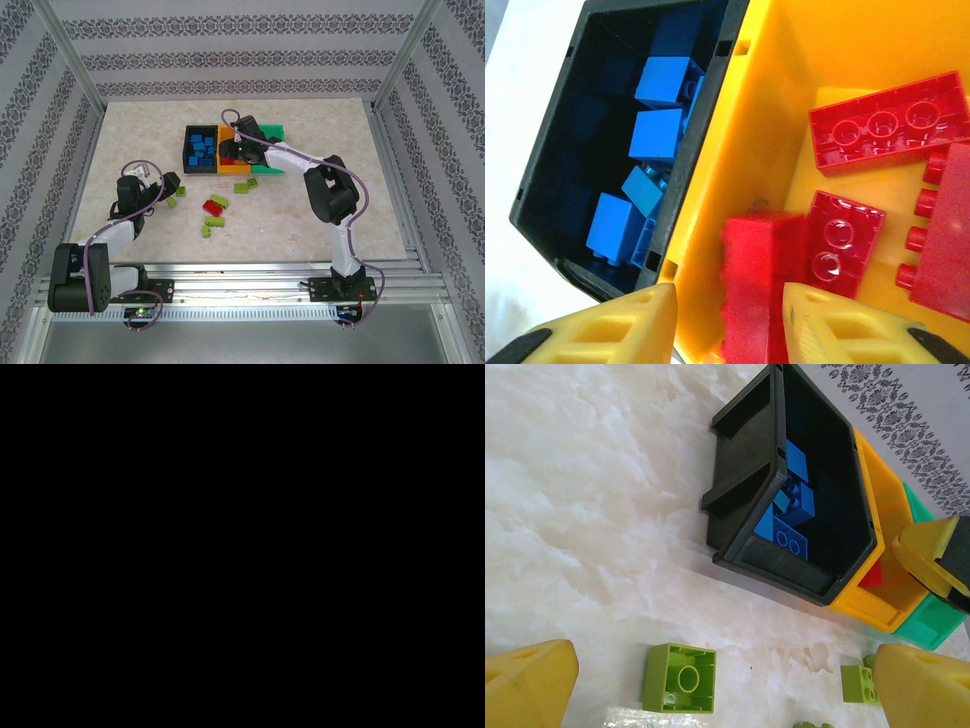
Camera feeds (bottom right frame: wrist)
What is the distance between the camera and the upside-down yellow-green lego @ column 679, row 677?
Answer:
The camera is 15.0 cm from the upside-down yellow-green lego @ column 679, row 677.
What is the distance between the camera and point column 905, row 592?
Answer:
The camera is 31.0 cm from point column 905, row 592.
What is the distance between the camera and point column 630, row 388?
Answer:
The camera is 22.5 cm from point column 630, row 388.
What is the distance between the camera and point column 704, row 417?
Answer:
The camera is 27.3 cm from point column 704, row 417.
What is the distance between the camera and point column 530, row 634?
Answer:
The camera is 13.3 cm from point column 530, row 634.
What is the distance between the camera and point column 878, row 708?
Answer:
The camera is 30.7 cm from point column 878, row 708.
